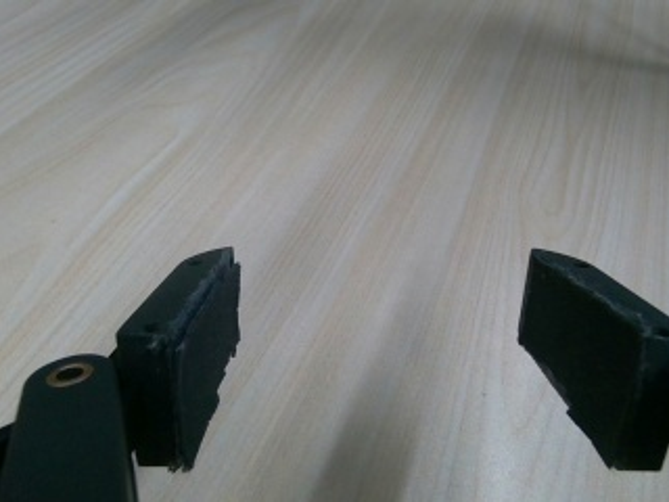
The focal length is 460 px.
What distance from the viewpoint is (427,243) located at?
6.89 inches

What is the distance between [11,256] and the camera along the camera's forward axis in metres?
0.156

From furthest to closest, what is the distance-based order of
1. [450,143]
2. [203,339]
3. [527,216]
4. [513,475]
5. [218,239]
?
[450,143] → [527,216] → [218,239] → [513,475] → [203,339]

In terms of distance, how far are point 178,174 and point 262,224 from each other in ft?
0.140

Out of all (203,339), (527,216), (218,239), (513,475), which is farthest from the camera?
(527,216)

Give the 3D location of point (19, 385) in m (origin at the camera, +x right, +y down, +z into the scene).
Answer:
(-0.091, 0.039, 0.131)

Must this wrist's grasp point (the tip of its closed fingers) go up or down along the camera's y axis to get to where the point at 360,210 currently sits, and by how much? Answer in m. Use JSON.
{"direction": "up", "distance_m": 0.024}

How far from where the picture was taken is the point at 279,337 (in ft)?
0.484

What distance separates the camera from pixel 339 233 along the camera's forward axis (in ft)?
0.572

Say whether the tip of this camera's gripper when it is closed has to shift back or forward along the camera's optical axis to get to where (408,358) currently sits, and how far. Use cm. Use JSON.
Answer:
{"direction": "forward", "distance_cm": 3.4}

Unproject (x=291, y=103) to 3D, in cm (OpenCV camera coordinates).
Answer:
(-2.0, -7.0, 21.6)

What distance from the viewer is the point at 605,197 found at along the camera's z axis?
0.200 m

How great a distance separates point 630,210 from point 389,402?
0.143 metres

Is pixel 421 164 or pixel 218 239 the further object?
pixel 421 164

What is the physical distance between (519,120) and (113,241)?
0.193 meters

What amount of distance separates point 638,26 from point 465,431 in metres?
0.305

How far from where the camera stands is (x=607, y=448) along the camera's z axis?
0.239ft

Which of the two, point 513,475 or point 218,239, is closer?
point 513,475

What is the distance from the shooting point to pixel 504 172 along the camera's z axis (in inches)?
7.97

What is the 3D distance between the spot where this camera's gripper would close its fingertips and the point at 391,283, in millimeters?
51

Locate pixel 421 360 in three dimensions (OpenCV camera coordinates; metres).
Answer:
(0.028, 0.036, 0.147)

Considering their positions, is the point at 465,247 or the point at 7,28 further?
the point at 7,28

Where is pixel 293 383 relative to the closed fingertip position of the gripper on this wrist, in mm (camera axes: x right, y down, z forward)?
(-24, 33, 26)

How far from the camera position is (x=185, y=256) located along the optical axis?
6.37 inches

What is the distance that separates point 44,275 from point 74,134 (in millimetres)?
70

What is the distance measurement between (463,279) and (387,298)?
0.100 ft

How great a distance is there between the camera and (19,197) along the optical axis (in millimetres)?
170
